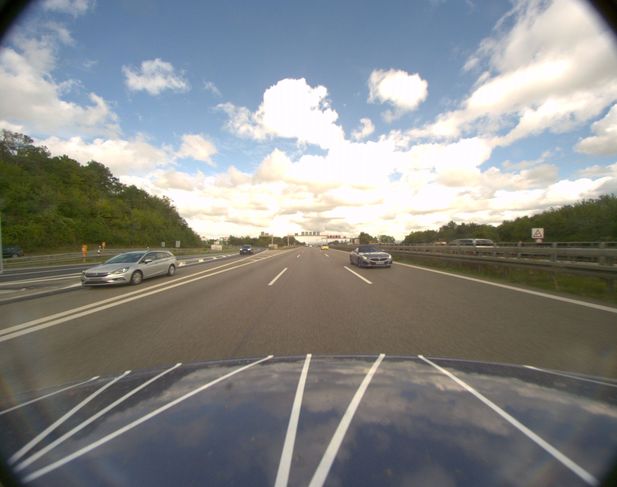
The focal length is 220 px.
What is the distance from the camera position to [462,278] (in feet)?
30.2

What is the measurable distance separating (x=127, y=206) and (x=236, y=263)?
68885 mm

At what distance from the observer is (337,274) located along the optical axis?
1121 centimetres

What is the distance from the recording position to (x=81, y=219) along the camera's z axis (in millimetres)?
41849

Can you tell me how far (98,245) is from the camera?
43847mm

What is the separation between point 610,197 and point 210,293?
4191 inches

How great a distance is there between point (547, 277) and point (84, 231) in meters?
61.7

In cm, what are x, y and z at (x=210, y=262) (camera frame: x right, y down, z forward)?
(-1036, 172, 2251)

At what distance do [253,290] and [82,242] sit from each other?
52654mm

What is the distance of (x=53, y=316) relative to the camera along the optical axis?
5.64 m

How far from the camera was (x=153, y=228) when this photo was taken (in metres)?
62.1

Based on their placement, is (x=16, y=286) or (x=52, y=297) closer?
(x=52, y=297)

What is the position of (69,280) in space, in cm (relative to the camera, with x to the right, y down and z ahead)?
(-1353, 194, 1218)

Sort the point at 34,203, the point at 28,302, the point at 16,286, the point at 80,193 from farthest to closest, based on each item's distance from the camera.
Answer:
the point at 80,193
the point at 34,203
the point at 16,286
the point at 28,302

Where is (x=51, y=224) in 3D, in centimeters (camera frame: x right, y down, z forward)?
(-4270, -358, 3583)

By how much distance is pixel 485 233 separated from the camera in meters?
63.5

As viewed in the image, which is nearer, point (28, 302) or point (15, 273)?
point (28, 302)

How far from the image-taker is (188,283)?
980 centimetres

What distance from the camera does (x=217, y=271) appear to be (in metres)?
14.5

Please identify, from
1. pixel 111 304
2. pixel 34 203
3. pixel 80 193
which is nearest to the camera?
pixel 111 304

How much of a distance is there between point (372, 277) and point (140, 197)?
3644 inches

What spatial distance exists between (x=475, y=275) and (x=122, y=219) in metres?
71.2

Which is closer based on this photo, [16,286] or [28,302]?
[28,302]
